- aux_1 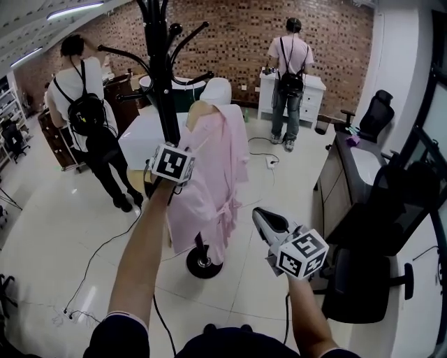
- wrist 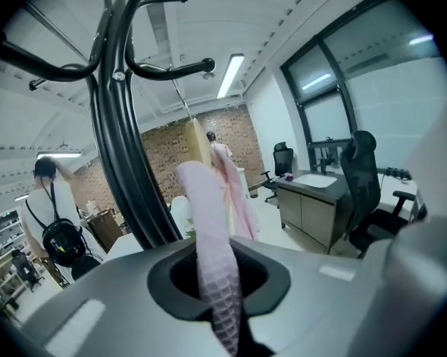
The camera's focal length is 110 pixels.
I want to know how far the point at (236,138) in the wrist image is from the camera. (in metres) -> 3.06 m.
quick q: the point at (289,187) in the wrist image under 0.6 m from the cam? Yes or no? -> No.
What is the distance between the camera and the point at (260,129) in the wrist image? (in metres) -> 2.86 m.
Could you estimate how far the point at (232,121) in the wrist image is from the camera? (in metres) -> 2.97 m.
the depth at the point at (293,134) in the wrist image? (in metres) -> 1.91 m.
